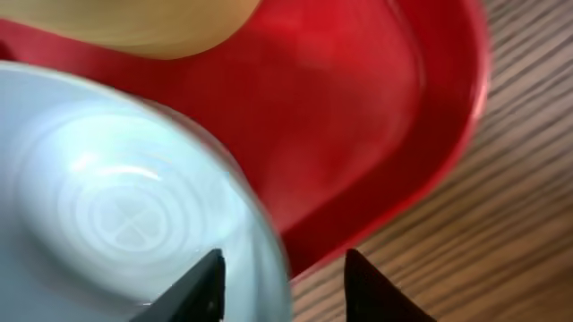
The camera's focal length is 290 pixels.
forward gap from the gripper tips along the tool axis to the red tray near (x=376, y=116): 0.04 m.
the blue bowl near (x=106, y=206) lateral displacement from the jaws: 0.06 m left.
offset from gripper axis to the red tray near (x=376, y=116): 0.04 m right, then 0.04 m up.
